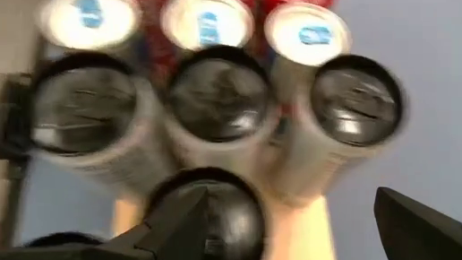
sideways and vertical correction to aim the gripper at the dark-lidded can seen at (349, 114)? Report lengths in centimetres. Right 3.1 cm, up 2.0 cm.
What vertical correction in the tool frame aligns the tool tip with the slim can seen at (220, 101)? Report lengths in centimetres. Up 2.8 cm.
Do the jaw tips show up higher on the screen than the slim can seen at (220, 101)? No.
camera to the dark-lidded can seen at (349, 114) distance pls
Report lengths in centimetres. 15.1 cm.
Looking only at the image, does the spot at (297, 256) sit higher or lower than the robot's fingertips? Lower.
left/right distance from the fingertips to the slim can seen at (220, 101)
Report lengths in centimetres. Left 3.4 cm.
